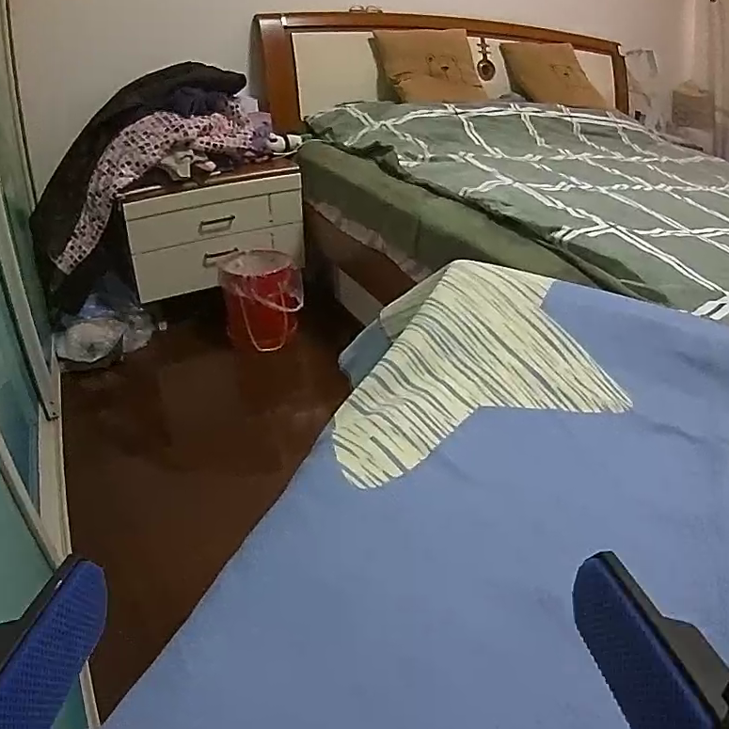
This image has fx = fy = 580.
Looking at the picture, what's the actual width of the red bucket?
The red bucket measures 0.24 m across.
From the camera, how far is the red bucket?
The range from the camera to the red bucket is 1.72 m.
